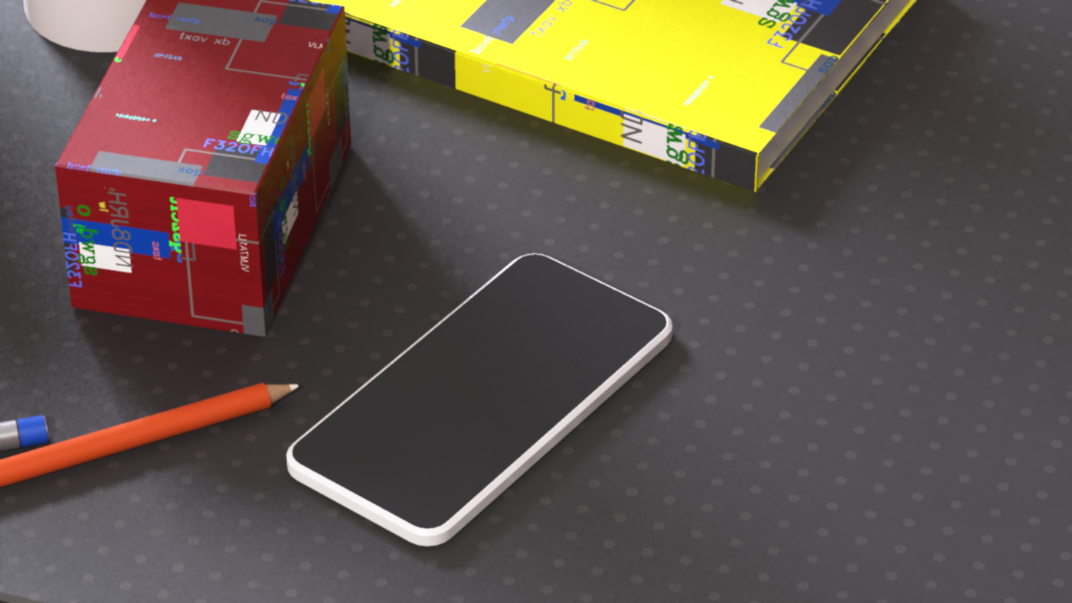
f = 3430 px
From where this photo was taken, how far away is the phone seen at (478, 399), in cm? 127
Which of the spot at (684, 11) or the spot at (308, 473) is the shorter distance from the camera? spot at (308, 473)
how far away is the box seen at (206, 161) from the camera in this shot
In cm, please. 127
What is the Euclidean distance between the spot at (587, 435) and the box seen at (206, 161), in cm? 17
Between the phone seen at (478, 399) and the spot at (717, 16), how far is it, in cm? 25
distance from camera to the spot at (717, 16), in cm? 143
